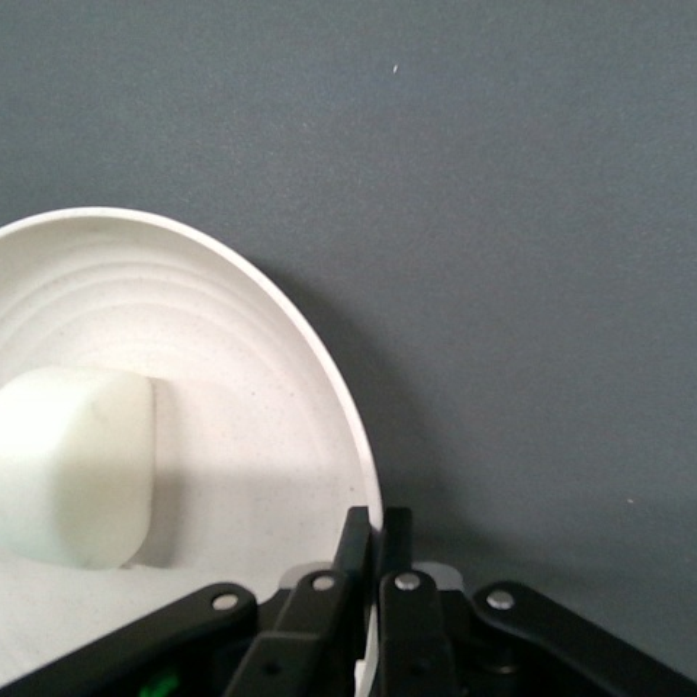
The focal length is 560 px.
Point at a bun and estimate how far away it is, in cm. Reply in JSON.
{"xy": [61, 466], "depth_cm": 15.0}
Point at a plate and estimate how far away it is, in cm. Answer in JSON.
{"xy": [241, 362], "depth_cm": 17.4}
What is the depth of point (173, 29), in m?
0.185
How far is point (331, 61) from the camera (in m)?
0.175
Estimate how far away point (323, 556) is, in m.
0.173
